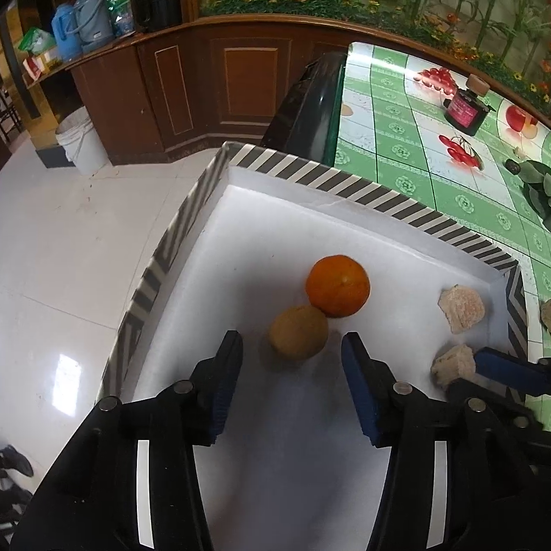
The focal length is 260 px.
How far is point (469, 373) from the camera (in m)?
0.119
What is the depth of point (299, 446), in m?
0.112
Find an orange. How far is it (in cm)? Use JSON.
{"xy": [337, 284], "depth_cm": 12.2}
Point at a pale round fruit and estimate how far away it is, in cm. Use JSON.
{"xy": [297, 333], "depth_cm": 11.4}
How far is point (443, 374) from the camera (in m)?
0.128
